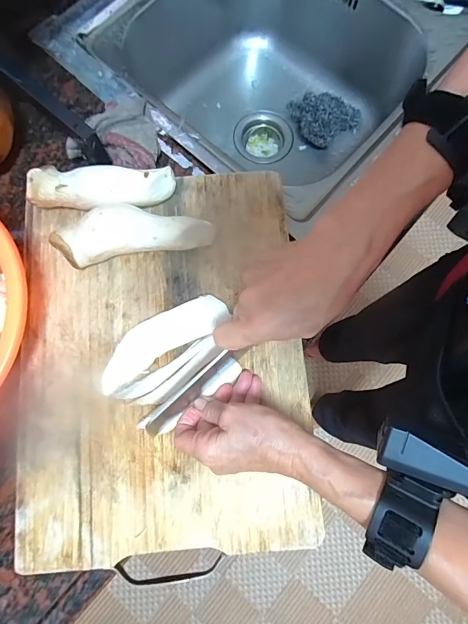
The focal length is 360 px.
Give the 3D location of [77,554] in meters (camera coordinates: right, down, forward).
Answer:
(-0.146, 0.227, 0.337)

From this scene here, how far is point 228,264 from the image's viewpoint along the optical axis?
0.393m

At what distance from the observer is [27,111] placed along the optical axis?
0.441 meters

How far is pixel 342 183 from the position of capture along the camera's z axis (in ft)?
1.459

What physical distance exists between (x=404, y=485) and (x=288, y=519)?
5.55 inches

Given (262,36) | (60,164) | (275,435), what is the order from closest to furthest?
1. (275,435)
2. (60,164)
3. (262,36)

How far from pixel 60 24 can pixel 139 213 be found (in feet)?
1.096

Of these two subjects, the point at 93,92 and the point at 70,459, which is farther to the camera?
the point at 93,92

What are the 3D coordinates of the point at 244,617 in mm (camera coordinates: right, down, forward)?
(30, 891, 1055)

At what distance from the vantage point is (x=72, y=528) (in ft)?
1.122

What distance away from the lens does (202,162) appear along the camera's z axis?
17.54 inches

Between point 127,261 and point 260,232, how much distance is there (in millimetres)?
149

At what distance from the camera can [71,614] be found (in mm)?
351

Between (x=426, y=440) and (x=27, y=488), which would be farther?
(x=27, y=488)

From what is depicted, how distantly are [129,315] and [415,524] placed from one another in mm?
303

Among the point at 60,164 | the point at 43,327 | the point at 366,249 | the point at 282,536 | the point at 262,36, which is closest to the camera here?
the point at 366,249

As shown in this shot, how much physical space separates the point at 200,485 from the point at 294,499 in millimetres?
92

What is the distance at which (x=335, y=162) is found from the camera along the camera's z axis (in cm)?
67.6

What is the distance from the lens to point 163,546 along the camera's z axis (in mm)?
340

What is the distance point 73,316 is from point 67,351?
0.120ft

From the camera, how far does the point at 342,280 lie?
242mm

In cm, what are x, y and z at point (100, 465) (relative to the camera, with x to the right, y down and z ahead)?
(-13.0, 15.0, 35.3)

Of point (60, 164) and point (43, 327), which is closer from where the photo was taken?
point (43, 327)
